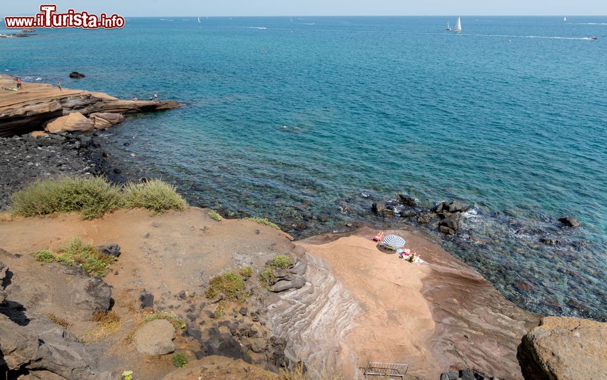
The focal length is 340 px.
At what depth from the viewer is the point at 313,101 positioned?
227 ft

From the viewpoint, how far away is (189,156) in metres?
45.8

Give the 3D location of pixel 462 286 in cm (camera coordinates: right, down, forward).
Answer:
(1221, 738, 2631)

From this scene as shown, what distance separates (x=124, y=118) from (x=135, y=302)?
50.4m

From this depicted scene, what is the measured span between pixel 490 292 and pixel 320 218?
15.5m

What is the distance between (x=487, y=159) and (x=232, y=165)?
3379 centimetres

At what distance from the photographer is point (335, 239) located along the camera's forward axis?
30516 mm

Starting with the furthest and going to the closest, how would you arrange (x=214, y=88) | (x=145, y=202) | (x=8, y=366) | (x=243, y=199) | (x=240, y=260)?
(x=214, y=88) → (x=243, y=199) → (x=145, y=202) → (x=240, y=260) → (x=8, y=366)

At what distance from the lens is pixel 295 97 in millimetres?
72125

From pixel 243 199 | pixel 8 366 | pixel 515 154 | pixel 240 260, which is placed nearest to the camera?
pixel 8 366

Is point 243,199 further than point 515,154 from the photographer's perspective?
No

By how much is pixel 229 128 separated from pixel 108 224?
3376 cm

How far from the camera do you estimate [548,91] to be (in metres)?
73.9

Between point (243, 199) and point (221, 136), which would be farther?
point (221, 136)

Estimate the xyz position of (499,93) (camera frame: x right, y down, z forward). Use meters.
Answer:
(42.13, -20.70, 73.38)

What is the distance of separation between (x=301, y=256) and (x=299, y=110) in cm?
4441

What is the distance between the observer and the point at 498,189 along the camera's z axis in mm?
39062

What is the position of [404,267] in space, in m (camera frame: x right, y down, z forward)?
(8.12, 6.24, 27.48)

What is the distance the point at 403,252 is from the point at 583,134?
44.2 m

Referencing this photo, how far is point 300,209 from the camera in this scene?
3500cm

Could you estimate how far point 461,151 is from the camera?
48031 mm

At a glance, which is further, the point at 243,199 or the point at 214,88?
the point at 214,88

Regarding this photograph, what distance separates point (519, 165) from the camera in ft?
144
